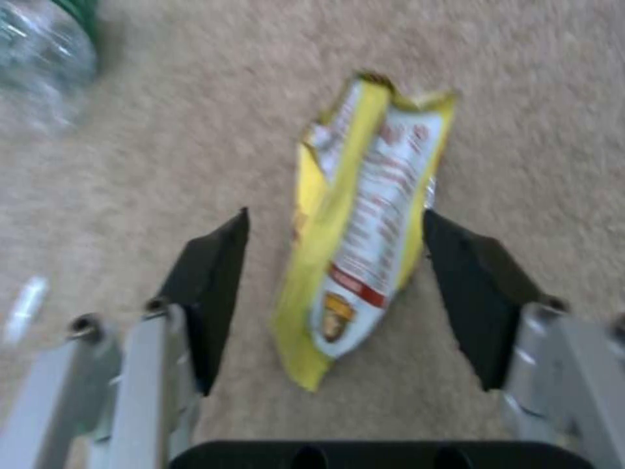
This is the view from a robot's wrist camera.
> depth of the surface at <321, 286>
0.127 m
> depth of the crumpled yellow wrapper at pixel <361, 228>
0.126 m
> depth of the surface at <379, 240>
0.125 m
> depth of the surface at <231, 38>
0.213 m
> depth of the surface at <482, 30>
0.177 m
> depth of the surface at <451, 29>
0.182 m
